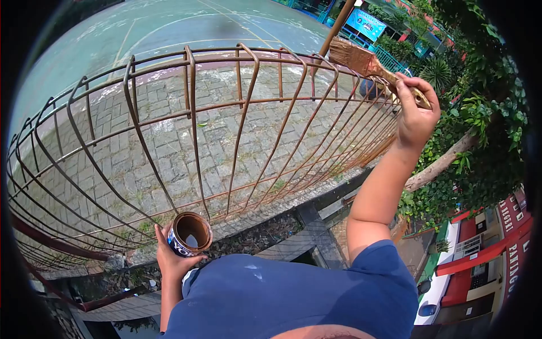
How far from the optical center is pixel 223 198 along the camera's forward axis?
1144 mm

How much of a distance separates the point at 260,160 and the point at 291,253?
865 millimetres

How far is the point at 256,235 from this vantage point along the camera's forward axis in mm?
1495

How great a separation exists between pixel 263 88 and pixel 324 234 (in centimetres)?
173.7

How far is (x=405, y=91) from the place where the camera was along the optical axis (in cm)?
17.0

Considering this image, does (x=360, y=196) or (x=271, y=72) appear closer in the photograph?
(x=360, y=196)

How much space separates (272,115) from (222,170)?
0.799 m

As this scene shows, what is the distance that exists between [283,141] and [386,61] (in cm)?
829.5

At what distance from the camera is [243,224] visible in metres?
1.079

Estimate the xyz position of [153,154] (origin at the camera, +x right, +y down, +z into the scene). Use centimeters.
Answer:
(-89.8, -14.0, 108.8)

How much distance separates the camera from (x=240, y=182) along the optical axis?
1.245 m

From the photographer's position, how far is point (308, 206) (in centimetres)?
164.9

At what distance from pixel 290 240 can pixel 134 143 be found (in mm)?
1556

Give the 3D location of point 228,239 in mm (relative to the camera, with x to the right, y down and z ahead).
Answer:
(-371, 565, 1369)

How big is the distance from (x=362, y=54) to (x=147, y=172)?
4.353 ft

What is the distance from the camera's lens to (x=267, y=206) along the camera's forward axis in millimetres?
1183

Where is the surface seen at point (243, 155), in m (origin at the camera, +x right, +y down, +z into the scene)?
(-0.221, -0.140, 1.353)

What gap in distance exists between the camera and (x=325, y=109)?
2.014 meters

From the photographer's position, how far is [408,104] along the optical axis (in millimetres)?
171
